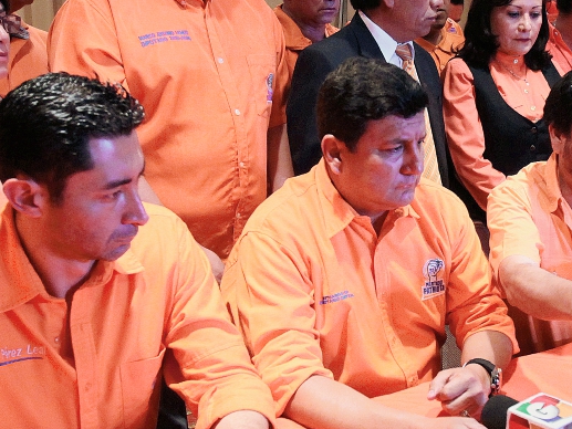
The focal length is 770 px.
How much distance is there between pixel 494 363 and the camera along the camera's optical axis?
1.59m

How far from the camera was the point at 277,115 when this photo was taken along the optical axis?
2648 millimetres

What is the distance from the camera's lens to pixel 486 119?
9.32 feet

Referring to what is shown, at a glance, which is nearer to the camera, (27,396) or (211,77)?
(27,396)

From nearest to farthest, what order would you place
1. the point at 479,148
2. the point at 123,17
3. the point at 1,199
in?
1. the point at 1,199
2. the point at 123,17
3. the point at 479,148

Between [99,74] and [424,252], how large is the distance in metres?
1.06

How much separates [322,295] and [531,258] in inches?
22.2

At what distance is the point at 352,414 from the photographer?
132 centimetres

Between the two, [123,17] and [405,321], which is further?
[123,17]

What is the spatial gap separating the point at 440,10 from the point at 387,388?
2.06m

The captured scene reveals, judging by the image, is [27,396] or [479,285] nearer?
[27,396]

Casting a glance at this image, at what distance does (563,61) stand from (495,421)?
2.34m

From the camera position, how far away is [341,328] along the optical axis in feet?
5.51

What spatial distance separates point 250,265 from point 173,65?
88 cm

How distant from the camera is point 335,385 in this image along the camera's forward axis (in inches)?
55.5

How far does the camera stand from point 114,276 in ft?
4.56

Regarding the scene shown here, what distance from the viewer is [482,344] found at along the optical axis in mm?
1638

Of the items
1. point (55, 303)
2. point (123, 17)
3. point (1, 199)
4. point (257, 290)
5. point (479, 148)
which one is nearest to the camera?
point (55, 303)

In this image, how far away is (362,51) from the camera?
8.15 feet

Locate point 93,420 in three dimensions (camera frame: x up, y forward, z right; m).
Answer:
(-0.36, 1.39, -0.33)

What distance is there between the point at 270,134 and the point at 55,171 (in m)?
1.51

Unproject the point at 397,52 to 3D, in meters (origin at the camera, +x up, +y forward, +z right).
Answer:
(0.54, 2.58, 0.38)

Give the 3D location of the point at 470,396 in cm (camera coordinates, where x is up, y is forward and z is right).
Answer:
(-33, 134, 33)
